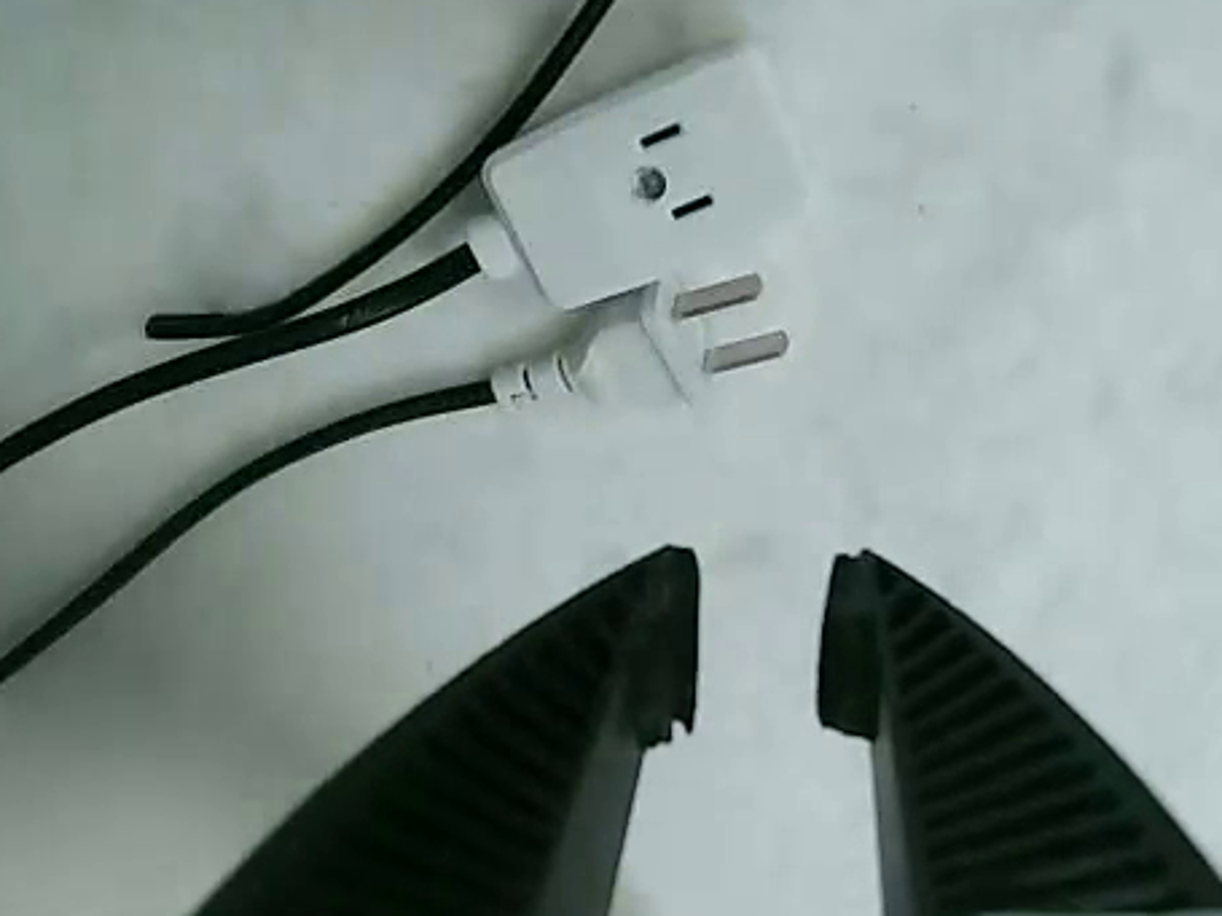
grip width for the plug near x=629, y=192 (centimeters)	2.9
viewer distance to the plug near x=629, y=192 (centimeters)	19.3
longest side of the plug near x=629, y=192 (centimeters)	5.5
